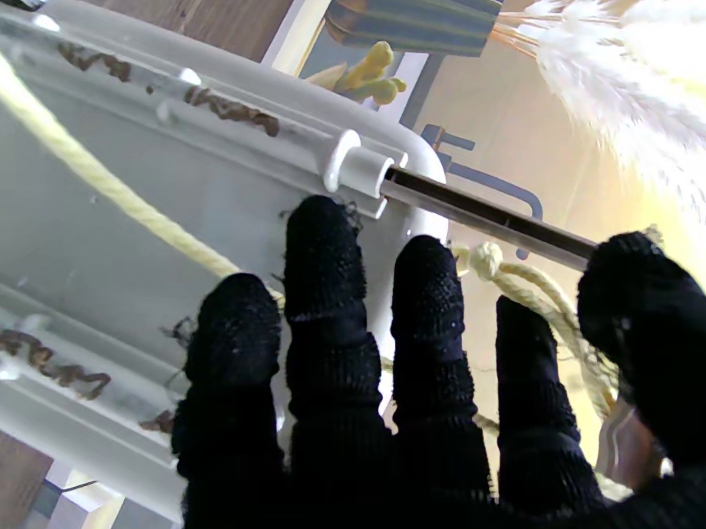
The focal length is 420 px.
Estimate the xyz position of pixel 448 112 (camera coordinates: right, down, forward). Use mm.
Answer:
(91, -144, 390)

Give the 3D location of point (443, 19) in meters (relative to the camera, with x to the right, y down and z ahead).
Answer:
(0.090, -0.239, 0.402)

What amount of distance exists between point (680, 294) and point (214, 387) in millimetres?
89

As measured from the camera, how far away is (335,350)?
3.61 inches

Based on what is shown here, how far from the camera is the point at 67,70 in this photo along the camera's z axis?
191 millimetres

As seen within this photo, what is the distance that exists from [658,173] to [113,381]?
40.7cm

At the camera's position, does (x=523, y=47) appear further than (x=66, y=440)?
Yes

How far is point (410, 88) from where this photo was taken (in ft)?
1.325

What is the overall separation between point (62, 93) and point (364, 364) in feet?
0.614

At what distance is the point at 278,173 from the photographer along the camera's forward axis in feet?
0.541

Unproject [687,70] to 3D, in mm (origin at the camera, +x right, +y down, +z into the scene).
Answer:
(290, -170, 331)

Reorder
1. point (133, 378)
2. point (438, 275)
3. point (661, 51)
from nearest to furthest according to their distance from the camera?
point (438, 275)
point (133, 378)
point (661, 51)

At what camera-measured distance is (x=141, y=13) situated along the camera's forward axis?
342 millimetres

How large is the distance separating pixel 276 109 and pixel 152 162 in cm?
5.5

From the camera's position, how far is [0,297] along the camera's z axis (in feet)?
0.565

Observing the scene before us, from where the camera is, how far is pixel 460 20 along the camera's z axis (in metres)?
0.396

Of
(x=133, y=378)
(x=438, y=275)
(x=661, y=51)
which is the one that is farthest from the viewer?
(x=661, y=51)

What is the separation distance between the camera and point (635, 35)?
339 millimetres

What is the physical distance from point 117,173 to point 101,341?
0.068 meters

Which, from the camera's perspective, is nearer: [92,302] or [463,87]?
[92,302]

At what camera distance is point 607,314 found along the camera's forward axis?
0.237 ft

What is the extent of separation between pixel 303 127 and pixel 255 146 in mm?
20

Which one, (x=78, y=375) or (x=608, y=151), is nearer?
(x=78, y=375)
